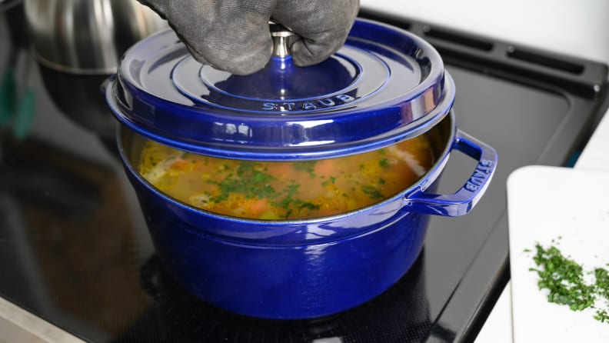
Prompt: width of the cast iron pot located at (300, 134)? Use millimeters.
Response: Around 273 millimetres.

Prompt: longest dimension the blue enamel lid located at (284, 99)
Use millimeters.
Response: Around 254 millimetres.

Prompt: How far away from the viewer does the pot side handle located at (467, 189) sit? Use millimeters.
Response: Around 685 millimetres.

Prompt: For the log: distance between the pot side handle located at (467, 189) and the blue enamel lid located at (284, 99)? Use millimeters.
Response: Around 152 millimetres.

